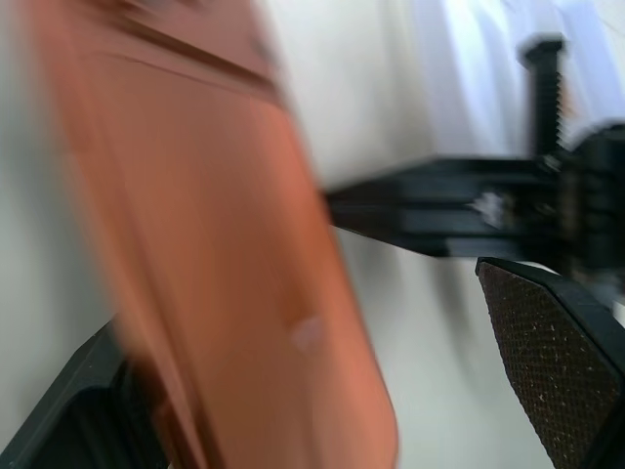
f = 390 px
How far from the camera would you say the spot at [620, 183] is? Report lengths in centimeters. Around 12.3 cm.
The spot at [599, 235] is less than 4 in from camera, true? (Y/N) N
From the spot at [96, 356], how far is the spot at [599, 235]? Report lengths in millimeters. Close to 146 mm.
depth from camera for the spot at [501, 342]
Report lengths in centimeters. The spot at [501, 342] sits about 9.0 cm away.
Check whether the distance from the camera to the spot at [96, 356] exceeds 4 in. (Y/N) N
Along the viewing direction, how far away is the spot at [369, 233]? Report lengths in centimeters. 12.0 cm.
